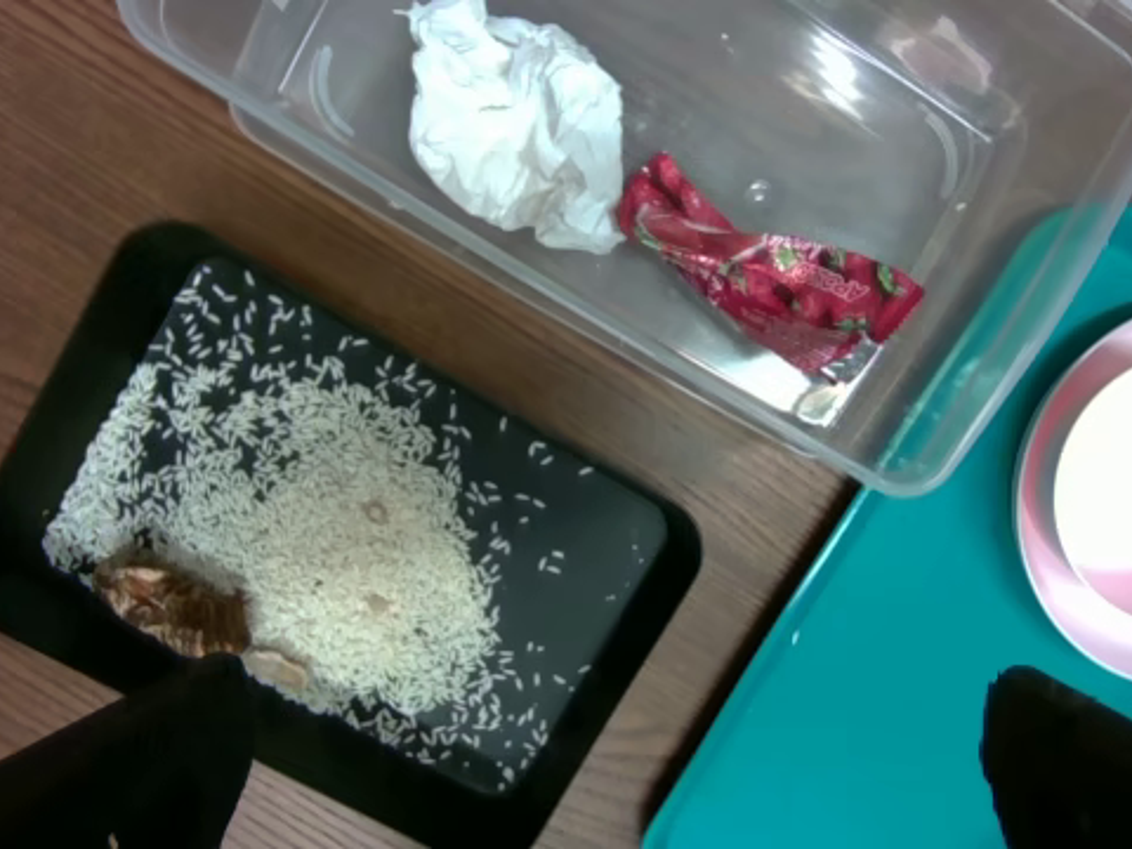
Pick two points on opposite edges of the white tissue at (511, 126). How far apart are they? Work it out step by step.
Physical size ≈ 8.3 cm
Opposite edges: (411, 126), (619, 126)
Size in the image = 619 − 411 = 208 px
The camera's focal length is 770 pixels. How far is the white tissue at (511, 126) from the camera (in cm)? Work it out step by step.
Distance from the camera = focal length × physical size ÷ size in the image = 770 × 8.3 ÷ 208 = 30.7 cm
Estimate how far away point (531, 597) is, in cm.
36.2
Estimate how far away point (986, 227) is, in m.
0.356
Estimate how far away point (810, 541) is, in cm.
37.1
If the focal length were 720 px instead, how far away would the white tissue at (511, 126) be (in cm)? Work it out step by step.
Distance from the camera = focal length × physical size ÷ size in the image = 720 × 8.3 ÷ 208 = 28.7 cm
